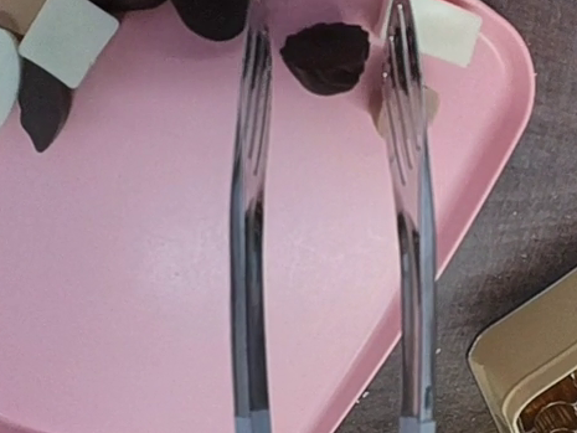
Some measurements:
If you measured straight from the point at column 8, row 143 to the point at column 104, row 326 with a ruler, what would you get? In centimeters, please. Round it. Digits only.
10
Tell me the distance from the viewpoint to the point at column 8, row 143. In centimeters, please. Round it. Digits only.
14
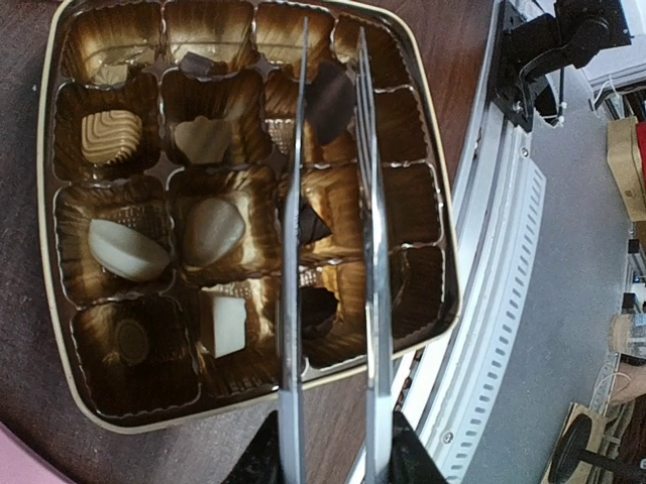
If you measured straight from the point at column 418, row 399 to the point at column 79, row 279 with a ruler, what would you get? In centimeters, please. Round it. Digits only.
22
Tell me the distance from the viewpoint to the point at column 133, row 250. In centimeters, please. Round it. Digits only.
12
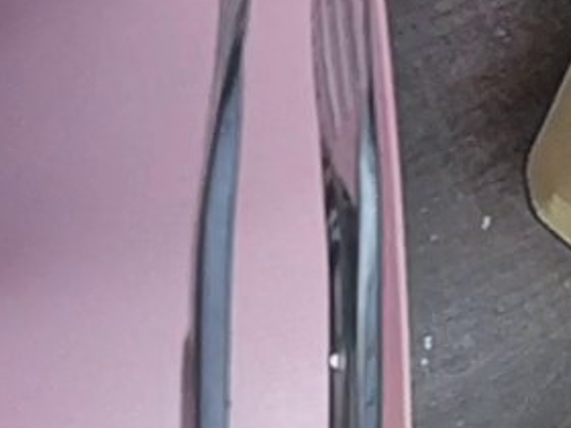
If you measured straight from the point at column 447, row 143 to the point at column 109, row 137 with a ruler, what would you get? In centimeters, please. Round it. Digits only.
12
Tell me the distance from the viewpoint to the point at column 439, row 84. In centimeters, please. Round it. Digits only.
25
